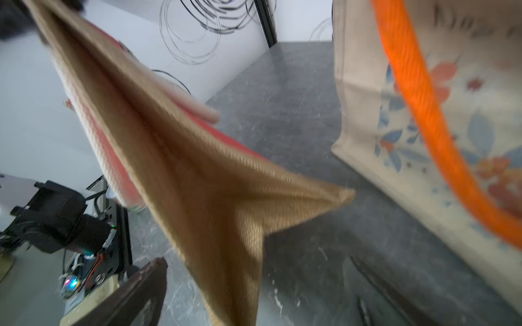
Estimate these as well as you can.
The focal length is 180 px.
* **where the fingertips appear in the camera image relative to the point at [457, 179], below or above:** Below.
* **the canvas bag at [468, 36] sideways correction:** 13.5 cm to the right.
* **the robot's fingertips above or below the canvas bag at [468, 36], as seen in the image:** Below.
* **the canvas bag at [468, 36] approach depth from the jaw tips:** 7.6 cm.
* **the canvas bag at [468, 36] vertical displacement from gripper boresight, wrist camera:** 10.3 cm up.
